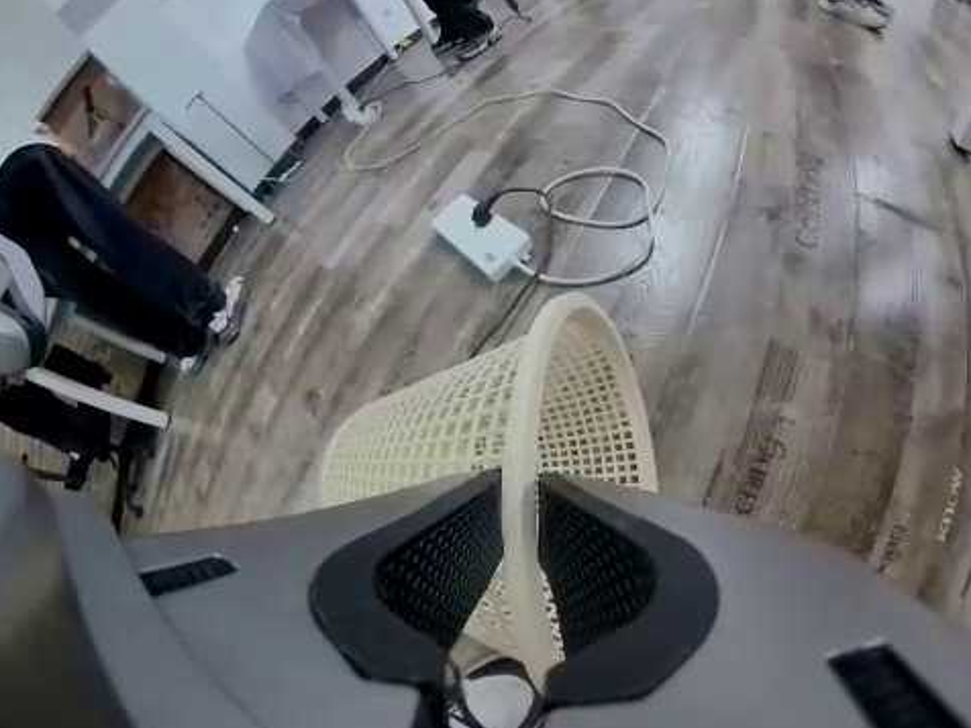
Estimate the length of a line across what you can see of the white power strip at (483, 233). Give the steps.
Actual size ~ 9.9 cm
Edge pixels: (464, 258), (500, 214)
Apparent size = sqrt((500 - 464)**2 + (258 - 214)**2) = 57 px
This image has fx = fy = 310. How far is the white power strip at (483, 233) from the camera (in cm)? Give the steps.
Depth = focal length * actual size / apparent size = 310 * 9.9 / 57 = 53.8 cm
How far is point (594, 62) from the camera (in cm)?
70.7
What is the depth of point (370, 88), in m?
1.541
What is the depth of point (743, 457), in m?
0.267
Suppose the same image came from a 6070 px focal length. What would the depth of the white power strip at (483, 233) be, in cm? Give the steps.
Depth = focal length * actual size / apparent size = 6070 * 9.9 / 57 = 1054.3 cm
